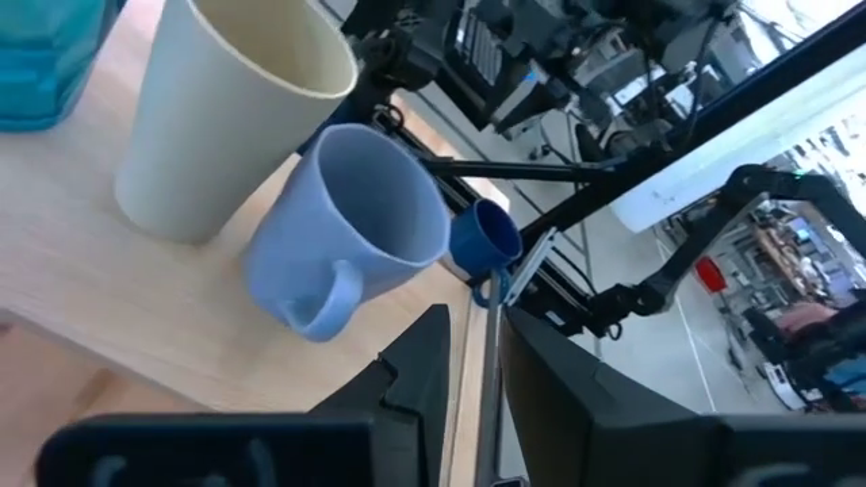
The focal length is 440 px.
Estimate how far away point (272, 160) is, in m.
0.21
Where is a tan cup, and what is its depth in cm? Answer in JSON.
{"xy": [223, 114], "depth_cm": 17.7}
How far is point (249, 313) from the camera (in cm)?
25.0
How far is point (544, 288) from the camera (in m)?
0.84
